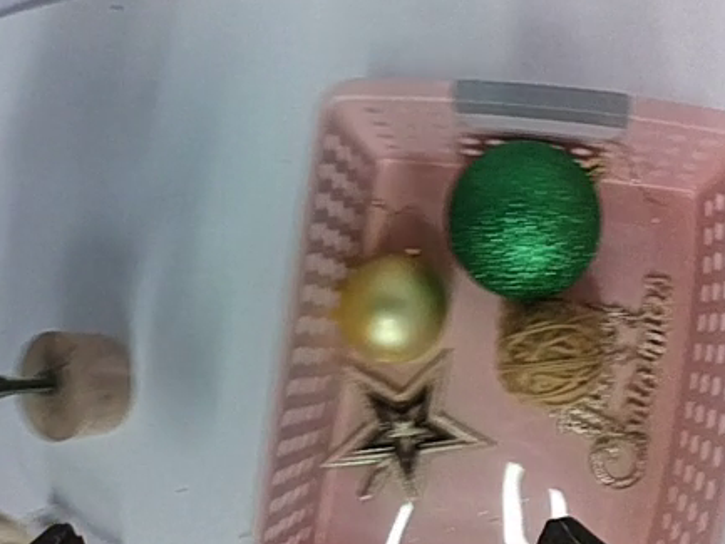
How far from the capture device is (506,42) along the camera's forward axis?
33.0 centimetres

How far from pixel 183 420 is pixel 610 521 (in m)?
0.271

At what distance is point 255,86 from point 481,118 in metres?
0.179

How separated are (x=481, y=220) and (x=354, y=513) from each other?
0.610ft

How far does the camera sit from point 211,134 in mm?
378

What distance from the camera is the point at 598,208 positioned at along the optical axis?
0.251 m

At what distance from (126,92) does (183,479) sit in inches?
11.43

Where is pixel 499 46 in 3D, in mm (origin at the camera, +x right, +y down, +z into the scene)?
(86, -138, 331)

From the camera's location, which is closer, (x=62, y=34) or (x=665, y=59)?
(x=665, y=59)

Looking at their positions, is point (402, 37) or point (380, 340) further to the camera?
point (402, 37)

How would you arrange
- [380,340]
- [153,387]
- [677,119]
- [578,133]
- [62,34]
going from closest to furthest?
[677,119], [578,133], [380,340], [153,387], [62,34]

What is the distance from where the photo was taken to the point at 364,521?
0.316 meters

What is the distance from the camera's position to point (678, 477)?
253mm

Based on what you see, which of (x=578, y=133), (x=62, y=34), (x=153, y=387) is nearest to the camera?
(x=578, y=133)

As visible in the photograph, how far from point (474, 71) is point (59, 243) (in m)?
0.330

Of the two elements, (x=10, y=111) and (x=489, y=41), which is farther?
(x=10, y=111)

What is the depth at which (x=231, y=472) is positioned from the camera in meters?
0.346

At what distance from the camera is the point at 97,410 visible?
0.338m

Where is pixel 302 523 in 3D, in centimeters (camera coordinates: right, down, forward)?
(-3.2, 13.9, 29.7)

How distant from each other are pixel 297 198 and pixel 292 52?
0.104 m

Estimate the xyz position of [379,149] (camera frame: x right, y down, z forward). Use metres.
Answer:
(0.010, -0.069, 0.321)

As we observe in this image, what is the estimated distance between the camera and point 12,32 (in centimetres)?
46.2

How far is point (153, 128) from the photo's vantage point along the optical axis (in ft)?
1.289
